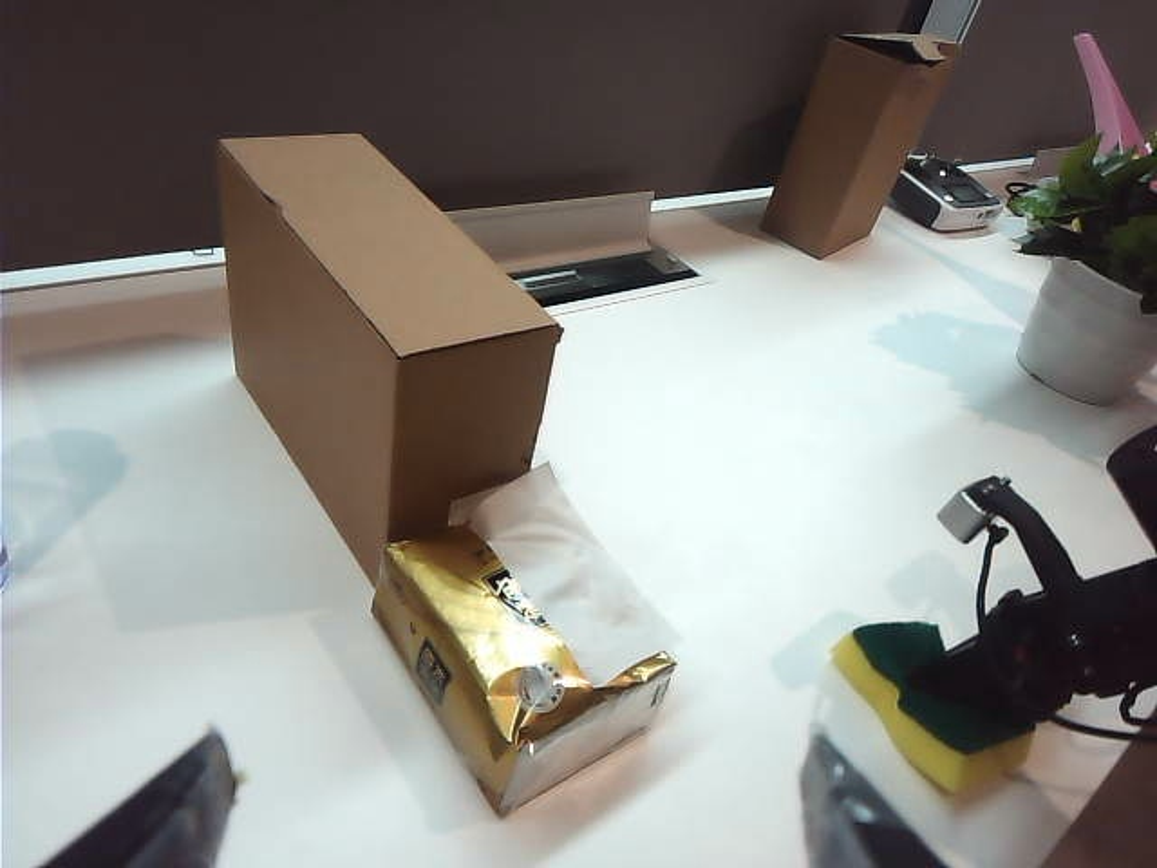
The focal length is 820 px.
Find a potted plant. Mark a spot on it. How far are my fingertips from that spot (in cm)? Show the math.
Where the fingertips would meet: at (513, 765), depth ≈ 9.5 cm
Potted plant: at (1096, 272), depth ≈ 80.8 cm
Ahead = object depth − fingertip depth = 80.8 − 9.5 = 71.3 cm
Right of the fingertips ≈ 50.1 cm
Down from the fingertips ≈ -19.9 cm
Straight-line distance = √(ahead² + right² + down²) = √(71.3² + 50.1² + (-19.9)²) = 89.4 cm
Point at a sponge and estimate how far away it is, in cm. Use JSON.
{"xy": [915, 717], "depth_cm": 47.3}
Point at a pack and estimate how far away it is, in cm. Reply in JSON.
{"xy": [526, 671], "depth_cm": 38.2}
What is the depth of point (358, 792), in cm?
38.3
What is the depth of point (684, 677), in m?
0.478
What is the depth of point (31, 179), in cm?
56.6
